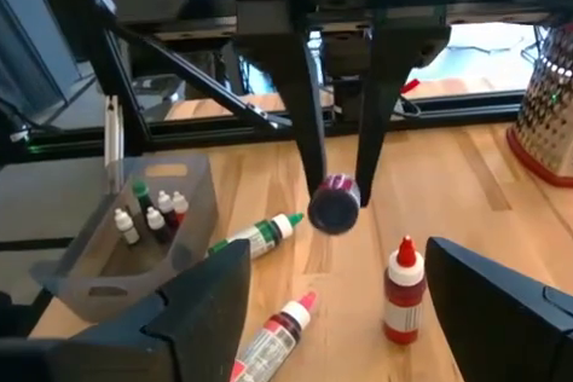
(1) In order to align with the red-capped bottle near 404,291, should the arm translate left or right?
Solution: Right
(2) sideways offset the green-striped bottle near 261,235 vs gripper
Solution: 6.5 cm to the left
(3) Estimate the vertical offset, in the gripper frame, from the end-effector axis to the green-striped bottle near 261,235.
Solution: 14.7 cm down
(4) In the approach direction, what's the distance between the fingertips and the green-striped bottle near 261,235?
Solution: Approximately 30.2 cm
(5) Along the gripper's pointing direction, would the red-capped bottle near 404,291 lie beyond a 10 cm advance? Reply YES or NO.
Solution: YES
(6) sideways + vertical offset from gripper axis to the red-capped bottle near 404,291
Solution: 6.4 cm to the right and 12.8 cm down
